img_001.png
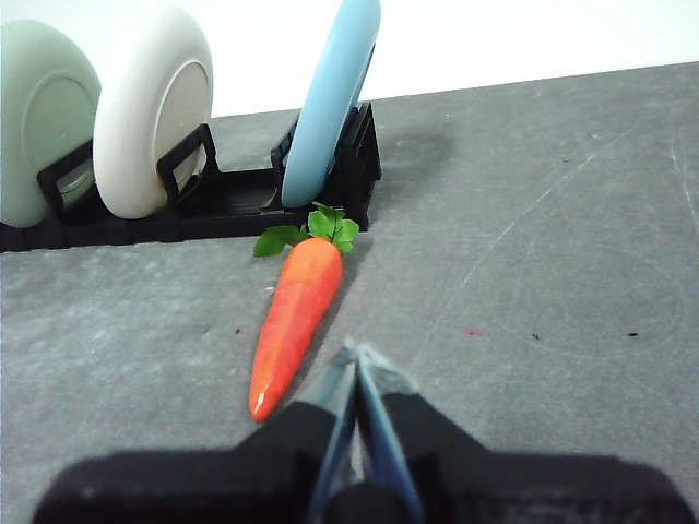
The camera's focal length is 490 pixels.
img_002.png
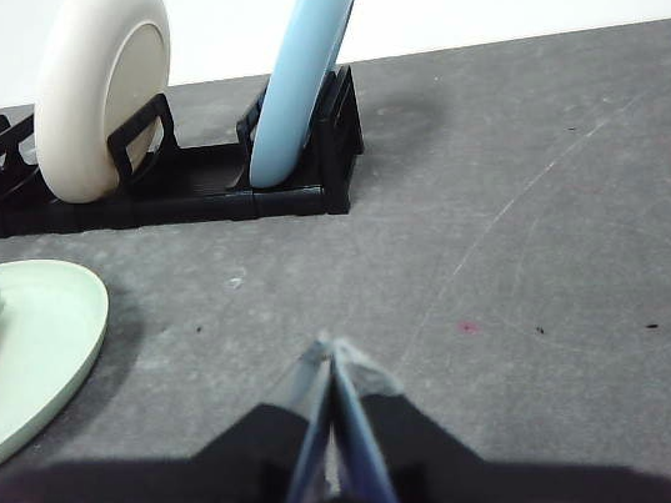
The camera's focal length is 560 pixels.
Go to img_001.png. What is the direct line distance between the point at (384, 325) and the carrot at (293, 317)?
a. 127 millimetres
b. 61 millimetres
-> b. 61 millimetres
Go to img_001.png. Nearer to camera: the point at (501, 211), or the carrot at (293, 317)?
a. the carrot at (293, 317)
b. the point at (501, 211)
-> a. the carrot at (293, 317)
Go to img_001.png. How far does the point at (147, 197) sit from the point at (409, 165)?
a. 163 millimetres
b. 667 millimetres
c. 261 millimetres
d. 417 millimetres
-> c. 261 millimetres
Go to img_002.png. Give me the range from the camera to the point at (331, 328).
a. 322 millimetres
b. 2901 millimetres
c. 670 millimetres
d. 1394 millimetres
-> a. 322 millimetres
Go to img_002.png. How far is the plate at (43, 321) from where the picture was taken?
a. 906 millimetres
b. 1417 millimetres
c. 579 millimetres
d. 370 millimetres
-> d. 370 millimetres
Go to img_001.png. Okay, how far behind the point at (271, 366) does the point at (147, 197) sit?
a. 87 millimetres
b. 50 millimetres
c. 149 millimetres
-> c. 149 millimetres
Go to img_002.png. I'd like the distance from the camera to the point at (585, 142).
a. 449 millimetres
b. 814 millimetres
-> a. 449 millimetres
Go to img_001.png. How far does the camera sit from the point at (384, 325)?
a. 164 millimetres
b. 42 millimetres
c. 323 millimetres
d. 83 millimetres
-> c. 323 millimetres
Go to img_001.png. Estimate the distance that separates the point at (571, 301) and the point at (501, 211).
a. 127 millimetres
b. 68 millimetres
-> a. 127 millimetres
